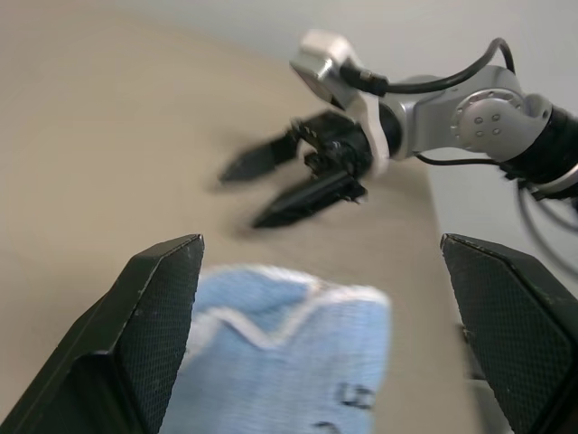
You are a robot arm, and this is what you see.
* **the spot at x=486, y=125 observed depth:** 275 millimetres
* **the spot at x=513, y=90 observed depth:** 265 millimetres
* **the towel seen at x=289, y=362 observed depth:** 180 millimetres
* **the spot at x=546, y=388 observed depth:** 61 millimetres
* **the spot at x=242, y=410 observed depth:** 168 millimetres
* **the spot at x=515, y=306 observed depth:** 70 millimetres
